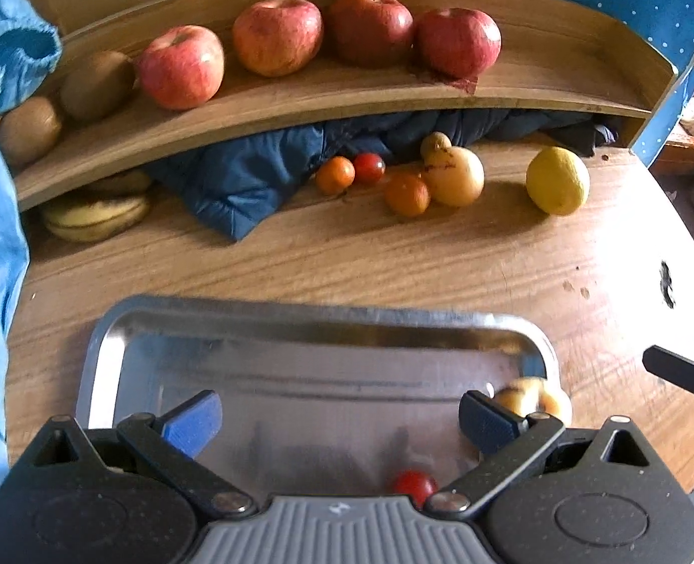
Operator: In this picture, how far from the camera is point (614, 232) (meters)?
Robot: roughly 0.282 m
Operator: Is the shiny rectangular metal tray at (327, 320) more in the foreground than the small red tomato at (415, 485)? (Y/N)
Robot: N
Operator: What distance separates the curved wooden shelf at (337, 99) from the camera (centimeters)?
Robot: roughly 23.4 cm
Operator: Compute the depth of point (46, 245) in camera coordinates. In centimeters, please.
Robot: roughly 24.5 cm
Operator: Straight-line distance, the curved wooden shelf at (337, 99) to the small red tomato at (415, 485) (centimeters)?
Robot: roughly 24.3 cm
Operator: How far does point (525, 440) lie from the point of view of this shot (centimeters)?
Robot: roughly 7.7 cm
